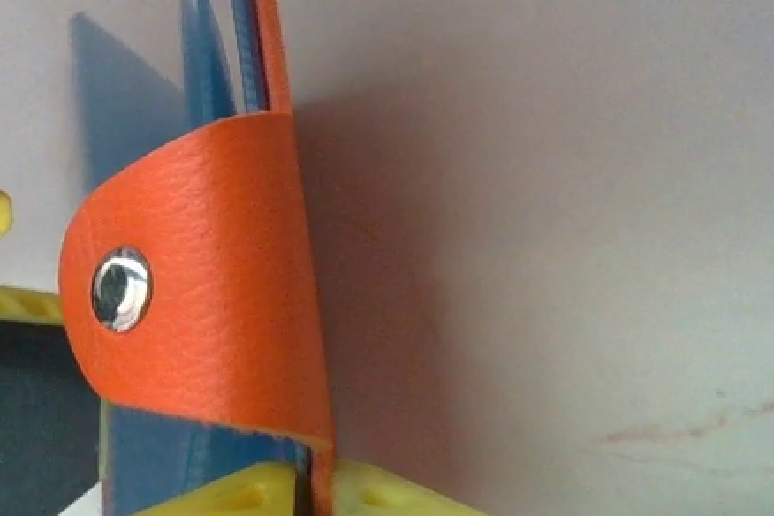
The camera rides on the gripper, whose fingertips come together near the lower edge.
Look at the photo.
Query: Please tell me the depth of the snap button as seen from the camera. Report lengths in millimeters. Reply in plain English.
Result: The depth is 83 millimeters.
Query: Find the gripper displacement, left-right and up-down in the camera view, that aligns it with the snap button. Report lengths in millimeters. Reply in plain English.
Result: Roughly 24 millimeters left and 31 millimeters up.
